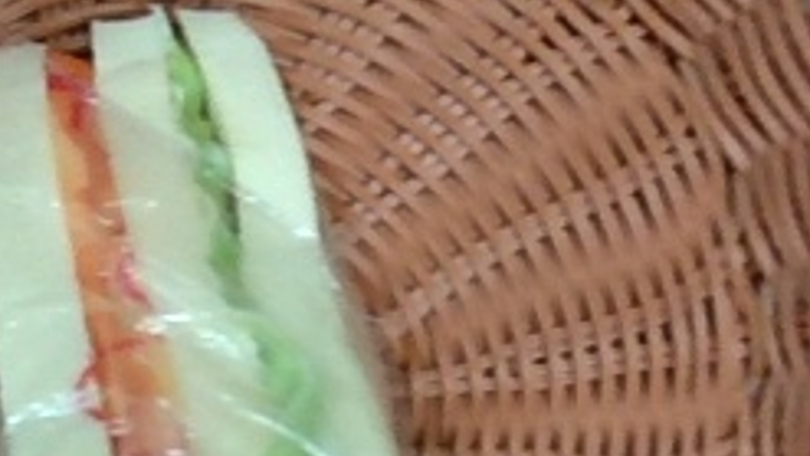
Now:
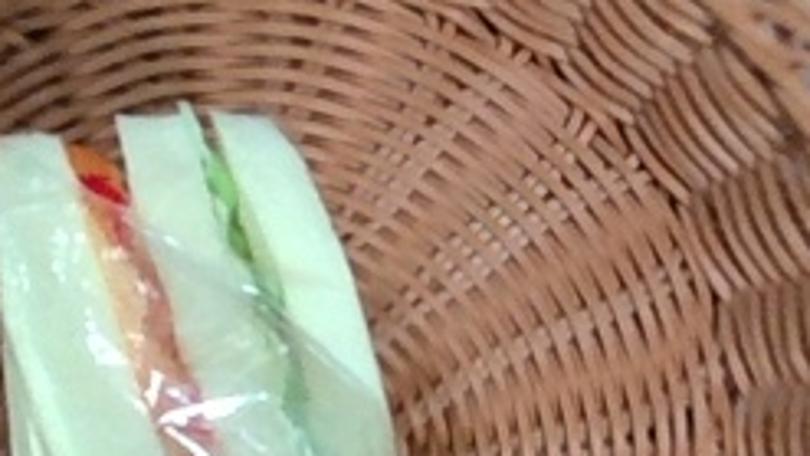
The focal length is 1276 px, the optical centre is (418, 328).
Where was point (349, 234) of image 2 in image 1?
[302, 117]
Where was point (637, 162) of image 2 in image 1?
[629, 14]
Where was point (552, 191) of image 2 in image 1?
[532, 54]
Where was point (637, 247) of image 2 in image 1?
[635, 114]
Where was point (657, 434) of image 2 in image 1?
[673, 332]
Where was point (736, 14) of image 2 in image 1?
out of view
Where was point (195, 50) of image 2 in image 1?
out of view
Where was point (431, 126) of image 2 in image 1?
out of view
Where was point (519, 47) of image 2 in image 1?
out of view
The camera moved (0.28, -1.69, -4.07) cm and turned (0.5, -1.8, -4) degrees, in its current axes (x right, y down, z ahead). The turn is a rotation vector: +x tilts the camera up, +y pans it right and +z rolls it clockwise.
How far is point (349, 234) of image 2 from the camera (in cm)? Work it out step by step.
Match in image 1: (302, 117)
Lens distortion: small
With the camera's turn undone = (302, 117) rotated by (-0.5, 1.8, 4) degrees = (357, 123)
Disparity in y = 123 − 234 = -111 px
Pixels from centre = 123 − 328 = -205 px
Depth = (focal length × move down − pixels from centre × move ahead) / disparity = (1276 × (-1.69) − (-205) × (-4.07)) / (-111) = (-2156.44 − 834.35) / (-111) = -2990.79 / (-111) = 26.9 cm
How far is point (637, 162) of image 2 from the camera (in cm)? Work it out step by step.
Match in image 1: (629, 14)
Lens distortion: small
With the camera's turn undone = (629, 14) rotated by (-0.5, 1.8, 4) degrees = (691, 41)
Disparity in y = 41 − 162 = -121 px
Pixels from centre = 41 − 328 = -287 px
Depth = (focal length × move down − pixels from centre × move ahead) / disparity = (1276 × (-1.69) − (-287) × (-4.07)) / (-121) = (-2156.44 − 1168.09) / (-121) = -3324.53 / (-121) = 27.5 cm
